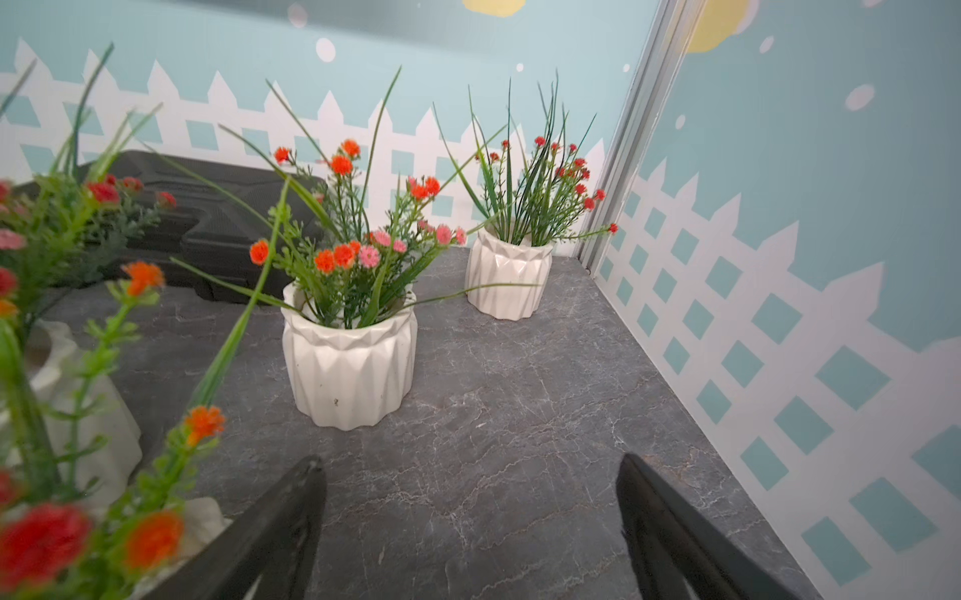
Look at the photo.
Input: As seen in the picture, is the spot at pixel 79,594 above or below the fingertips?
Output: below
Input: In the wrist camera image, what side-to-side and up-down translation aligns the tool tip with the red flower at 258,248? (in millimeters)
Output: 101 to the left; 35 up
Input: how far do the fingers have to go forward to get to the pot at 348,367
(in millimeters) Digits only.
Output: 103
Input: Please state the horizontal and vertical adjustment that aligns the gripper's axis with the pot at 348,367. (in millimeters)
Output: 79 to the left; 44 down
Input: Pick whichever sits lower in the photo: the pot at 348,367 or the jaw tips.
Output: the jaw tips
